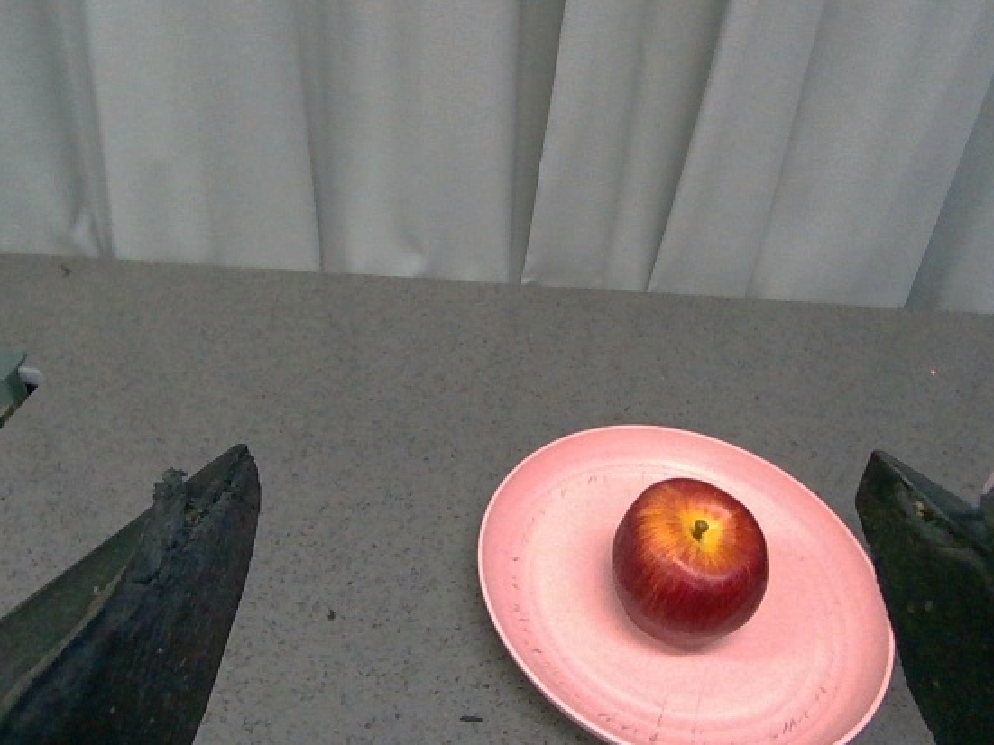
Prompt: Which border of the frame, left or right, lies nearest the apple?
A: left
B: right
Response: B

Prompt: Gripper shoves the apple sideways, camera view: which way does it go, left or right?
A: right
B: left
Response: A

